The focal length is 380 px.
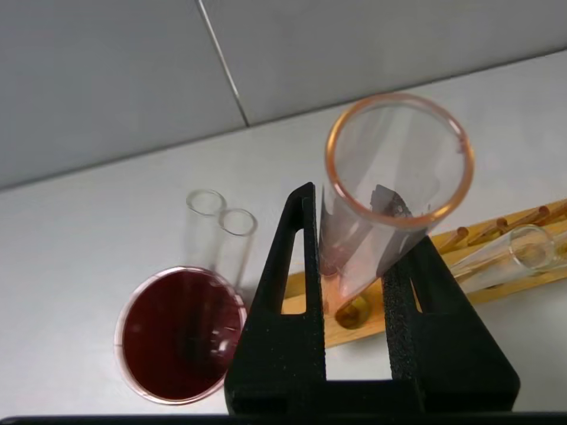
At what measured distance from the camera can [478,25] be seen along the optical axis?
31.2cm

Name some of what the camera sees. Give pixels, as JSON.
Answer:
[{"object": "tube", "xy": [377, 224]}]

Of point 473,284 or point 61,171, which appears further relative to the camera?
point 61,171

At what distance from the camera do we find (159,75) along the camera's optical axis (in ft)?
0.988

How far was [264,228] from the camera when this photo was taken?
1.146 ft

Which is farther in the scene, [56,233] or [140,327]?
[56,233]

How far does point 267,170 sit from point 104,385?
0.229 meters

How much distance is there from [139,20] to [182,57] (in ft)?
0.131

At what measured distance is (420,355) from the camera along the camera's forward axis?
0.070 meters

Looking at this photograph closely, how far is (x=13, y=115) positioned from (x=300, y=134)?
235 mm

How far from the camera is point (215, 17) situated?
0.858ft

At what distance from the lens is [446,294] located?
82 mm

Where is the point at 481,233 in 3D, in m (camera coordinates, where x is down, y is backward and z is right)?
(0.015, -0.253, 0.137)

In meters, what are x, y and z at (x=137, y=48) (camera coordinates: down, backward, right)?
(-0.115, -0.273, -0.101)

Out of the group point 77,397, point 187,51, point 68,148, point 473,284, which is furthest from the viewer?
point 68,148

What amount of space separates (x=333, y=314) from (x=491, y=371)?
0.554ft

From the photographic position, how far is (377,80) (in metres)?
0.355

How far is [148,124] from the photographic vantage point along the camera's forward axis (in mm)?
351
